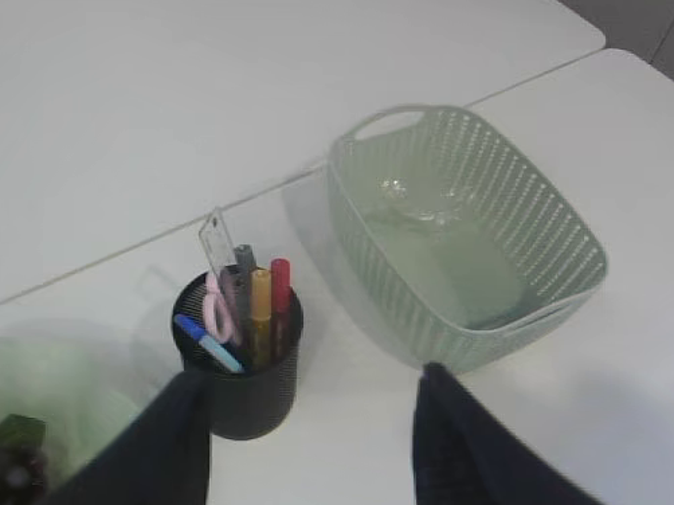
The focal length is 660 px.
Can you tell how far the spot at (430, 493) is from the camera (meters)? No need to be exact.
I'd say 0.11 meters.
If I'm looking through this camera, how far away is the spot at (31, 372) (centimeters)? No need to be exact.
The camera is 45 centimeters from the spot at (31, 372).
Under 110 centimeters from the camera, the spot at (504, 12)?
yep
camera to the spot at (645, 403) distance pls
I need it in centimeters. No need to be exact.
About 53 centimeters.
